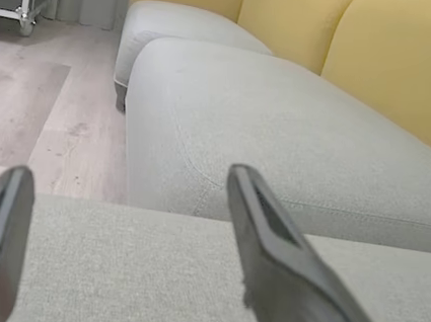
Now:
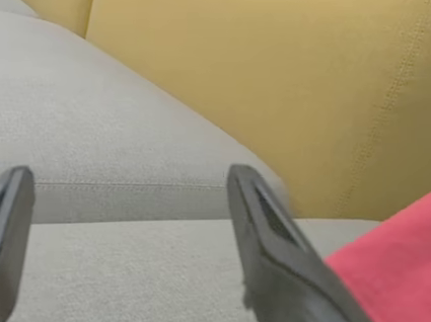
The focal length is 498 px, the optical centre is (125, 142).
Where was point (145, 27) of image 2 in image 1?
[390, 70]
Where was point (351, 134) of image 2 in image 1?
out of view
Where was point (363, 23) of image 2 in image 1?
out of view
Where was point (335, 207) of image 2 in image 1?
out of view
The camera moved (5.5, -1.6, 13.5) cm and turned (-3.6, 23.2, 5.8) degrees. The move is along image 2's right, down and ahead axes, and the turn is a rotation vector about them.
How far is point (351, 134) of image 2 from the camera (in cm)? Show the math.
Match in image 1: out of view, so can't triangulate
Depth by eye ≈ 72.0 cm
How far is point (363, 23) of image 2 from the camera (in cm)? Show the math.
Match in image 1: out of view, so can't triangulate
Depth by eye ≈ 71.8 cm
